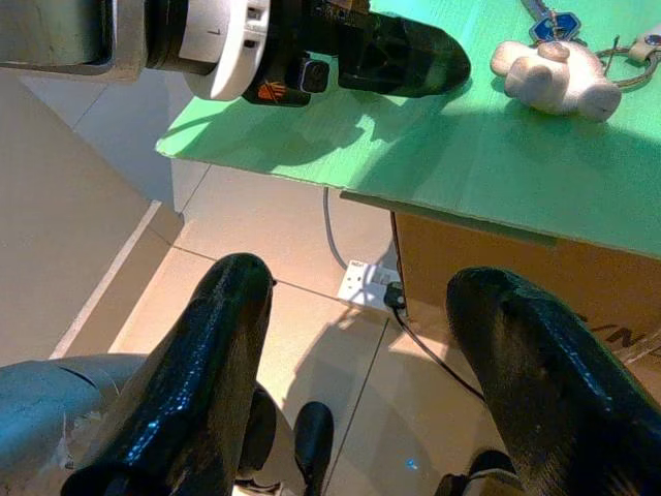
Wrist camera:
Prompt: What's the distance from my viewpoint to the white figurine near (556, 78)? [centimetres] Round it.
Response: 16 cm

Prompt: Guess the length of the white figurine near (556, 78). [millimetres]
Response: 48 mm

